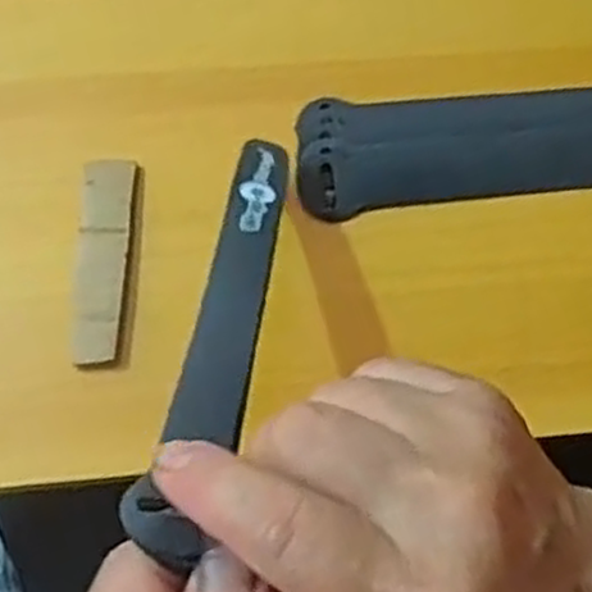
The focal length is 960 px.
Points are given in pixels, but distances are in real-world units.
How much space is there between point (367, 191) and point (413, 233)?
0.085 feet

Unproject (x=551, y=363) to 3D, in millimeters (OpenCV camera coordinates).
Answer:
(102, 27, 377)

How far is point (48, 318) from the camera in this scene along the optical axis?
383 mm

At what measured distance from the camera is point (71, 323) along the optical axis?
37.6 cm

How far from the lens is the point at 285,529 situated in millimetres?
207

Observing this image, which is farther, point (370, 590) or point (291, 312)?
point (291, 312)

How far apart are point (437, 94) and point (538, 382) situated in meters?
0.13

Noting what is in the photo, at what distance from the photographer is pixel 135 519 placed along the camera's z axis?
233mm

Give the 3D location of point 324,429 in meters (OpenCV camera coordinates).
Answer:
(0.007, 0.031, 0.224)

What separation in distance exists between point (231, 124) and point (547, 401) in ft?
0.57

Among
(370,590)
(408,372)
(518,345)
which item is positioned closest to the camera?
(370,590)

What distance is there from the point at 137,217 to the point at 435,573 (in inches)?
9.05

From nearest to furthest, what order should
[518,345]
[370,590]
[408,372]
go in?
[370,590], [408,372], [518,345]

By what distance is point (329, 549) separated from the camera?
8.17 inches

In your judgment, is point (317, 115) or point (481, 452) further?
point (317, 115)

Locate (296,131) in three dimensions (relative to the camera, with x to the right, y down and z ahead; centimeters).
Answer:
(0.0, -7.0, 40.3)

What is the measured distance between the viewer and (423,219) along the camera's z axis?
15.42 inches

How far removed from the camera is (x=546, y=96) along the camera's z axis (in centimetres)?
41.0

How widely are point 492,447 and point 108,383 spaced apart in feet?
0.62

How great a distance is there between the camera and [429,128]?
1.329 feet

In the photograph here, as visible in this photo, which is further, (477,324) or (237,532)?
(477,324)

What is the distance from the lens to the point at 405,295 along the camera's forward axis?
38.4 centimetres

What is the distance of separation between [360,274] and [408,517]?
18.4 cm
